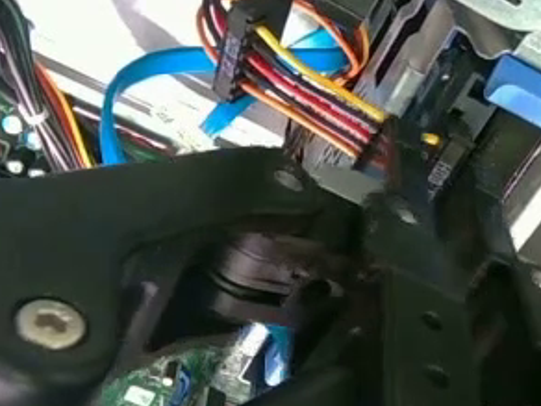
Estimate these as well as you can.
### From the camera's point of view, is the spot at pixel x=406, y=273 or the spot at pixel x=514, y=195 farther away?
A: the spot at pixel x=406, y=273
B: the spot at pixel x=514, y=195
B

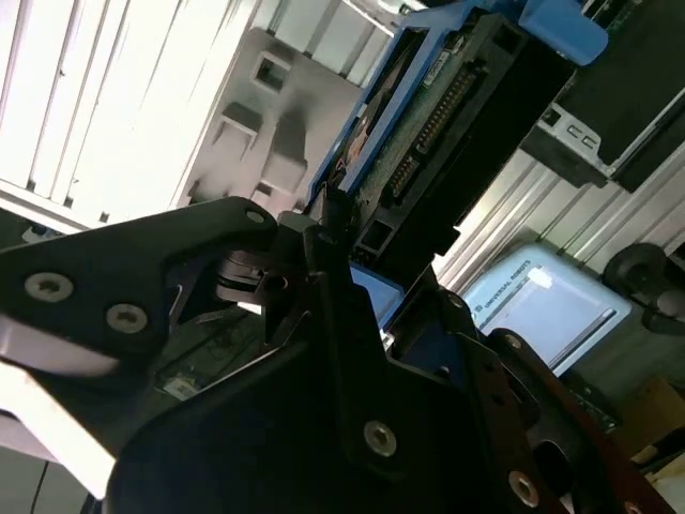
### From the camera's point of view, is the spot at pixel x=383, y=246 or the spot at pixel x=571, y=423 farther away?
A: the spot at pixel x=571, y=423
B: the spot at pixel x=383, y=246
B

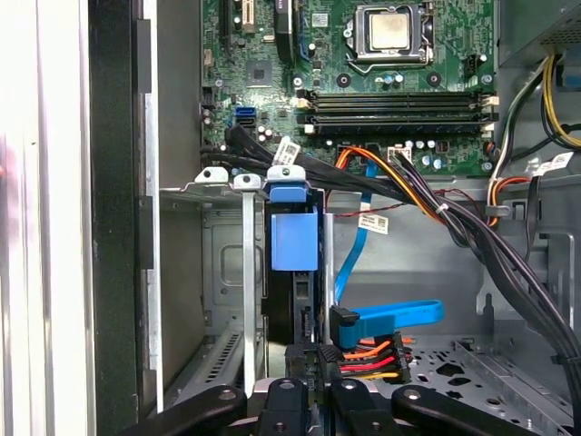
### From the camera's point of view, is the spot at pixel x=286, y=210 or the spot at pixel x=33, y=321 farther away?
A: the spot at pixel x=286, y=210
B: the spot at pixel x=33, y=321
B

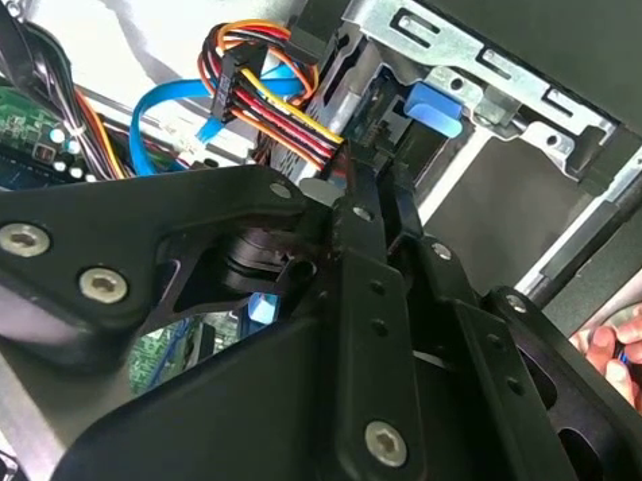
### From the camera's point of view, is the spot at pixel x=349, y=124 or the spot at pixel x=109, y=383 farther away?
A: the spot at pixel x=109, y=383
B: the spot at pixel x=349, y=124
B

